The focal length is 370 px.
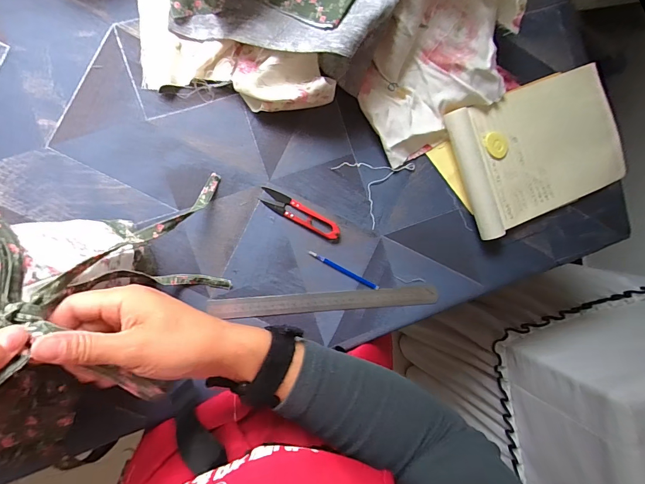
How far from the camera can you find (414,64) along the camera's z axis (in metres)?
0.51

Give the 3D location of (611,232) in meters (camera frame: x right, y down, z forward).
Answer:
(0.461, -0.014, 0.584)

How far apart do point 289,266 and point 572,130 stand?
18.11 inches

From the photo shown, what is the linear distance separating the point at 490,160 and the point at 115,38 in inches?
20.78

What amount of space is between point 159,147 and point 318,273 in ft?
0.88

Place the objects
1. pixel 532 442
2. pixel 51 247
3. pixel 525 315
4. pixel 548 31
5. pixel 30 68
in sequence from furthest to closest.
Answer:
1. pixel 525 315
2. pixel 532 442
3. pixel 548 31
4. pixel 30 68
5. pixel 51 247

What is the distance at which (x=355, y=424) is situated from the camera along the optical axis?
0.971ft

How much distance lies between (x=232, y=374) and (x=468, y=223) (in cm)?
40.6

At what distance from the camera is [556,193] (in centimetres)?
54.7

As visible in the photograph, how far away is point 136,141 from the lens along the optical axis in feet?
1.55

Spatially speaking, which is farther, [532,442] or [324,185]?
[532,442]

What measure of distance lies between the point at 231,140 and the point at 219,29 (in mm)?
134

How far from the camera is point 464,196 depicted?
1.755 ft

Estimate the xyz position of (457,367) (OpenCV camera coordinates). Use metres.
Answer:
(0.372, 0.344, 1.006)

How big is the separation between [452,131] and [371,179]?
0.430 ft

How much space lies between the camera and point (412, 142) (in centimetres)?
51.0

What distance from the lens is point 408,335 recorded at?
4.070 feet

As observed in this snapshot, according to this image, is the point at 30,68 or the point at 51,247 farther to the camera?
the point at 30,68

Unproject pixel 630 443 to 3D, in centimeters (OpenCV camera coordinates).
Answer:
(47.4, 31.0, 56.2)

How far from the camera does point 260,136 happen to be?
19.50 inches

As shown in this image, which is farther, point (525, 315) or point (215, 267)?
point (525, 315)

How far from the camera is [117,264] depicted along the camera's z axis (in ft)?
1.23

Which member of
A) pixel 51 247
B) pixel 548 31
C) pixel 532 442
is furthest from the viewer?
pixel 532 442
